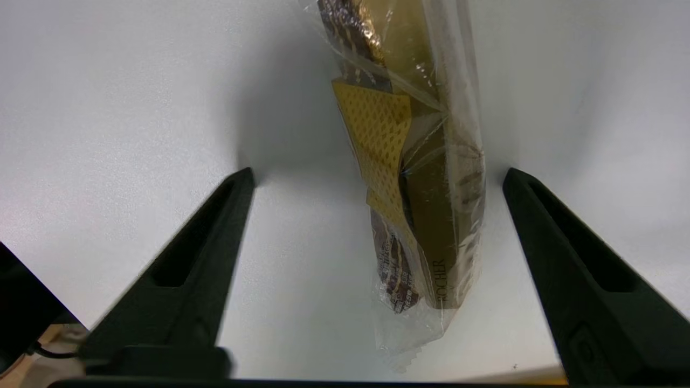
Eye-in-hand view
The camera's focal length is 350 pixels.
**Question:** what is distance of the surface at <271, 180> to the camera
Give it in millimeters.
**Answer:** 126 millimetres

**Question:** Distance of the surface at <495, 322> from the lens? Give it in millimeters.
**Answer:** 163 millimetres

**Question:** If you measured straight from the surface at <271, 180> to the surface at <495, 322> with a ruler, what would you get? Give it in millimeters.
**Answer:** 122 millimetres

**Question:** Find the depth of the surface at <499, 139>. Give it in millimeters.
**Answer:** 117 millimetres

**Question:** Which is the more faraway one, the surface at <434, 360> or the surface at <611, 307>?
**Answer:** the surface at <434, 360>

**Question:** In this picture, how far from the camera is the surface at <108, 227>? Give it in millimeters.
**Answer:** 138 millimetres

